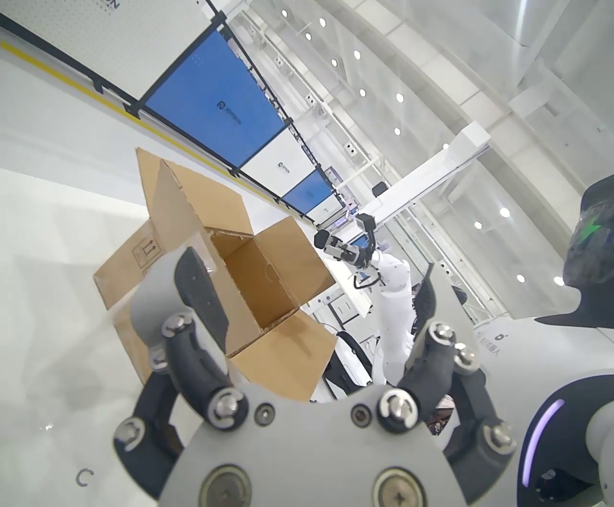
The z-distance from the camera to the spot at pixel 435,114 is 196.5 inches.
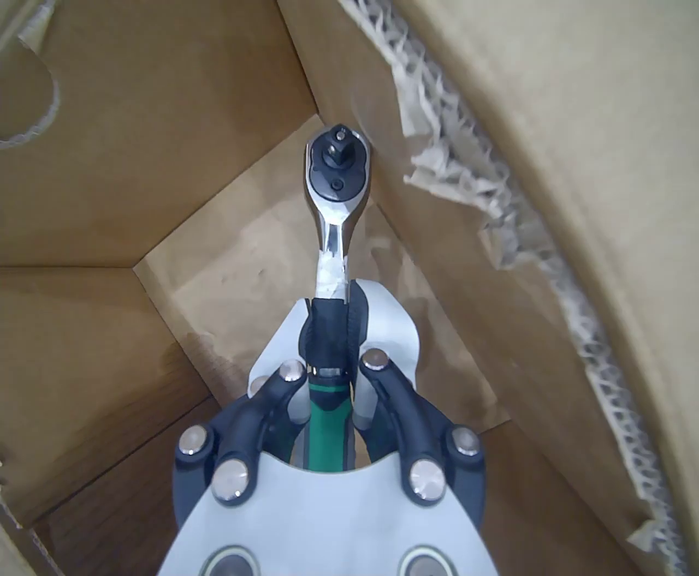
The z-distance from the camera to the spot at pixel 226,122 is 6.1 inches.
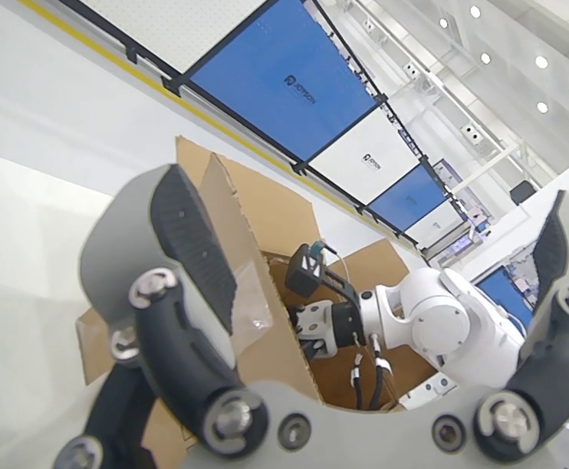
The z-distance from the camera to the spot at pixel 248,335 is 10.5 inches.
